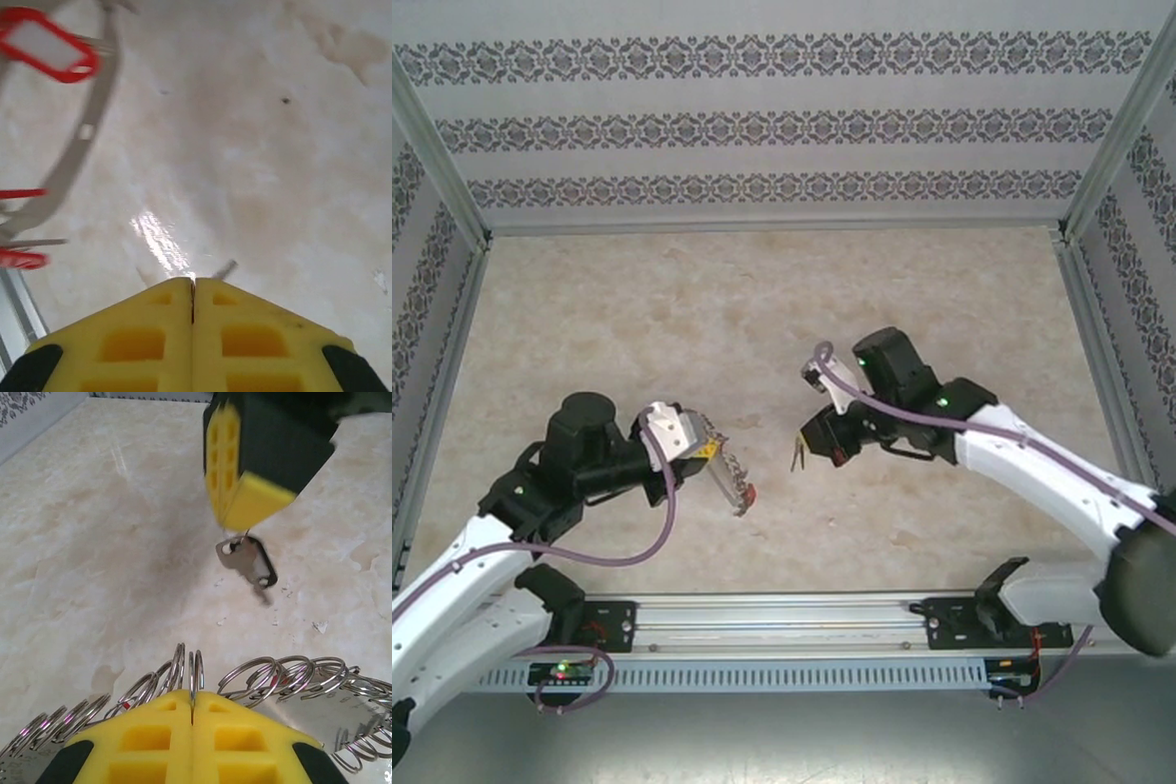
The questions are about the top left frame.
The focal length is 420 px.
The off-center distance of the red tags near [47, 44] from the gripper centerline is 55 mm to the left.
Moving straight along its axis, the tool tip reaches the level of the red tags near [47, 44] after 88 mm.
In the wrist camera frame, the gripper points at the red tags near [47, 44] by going up.
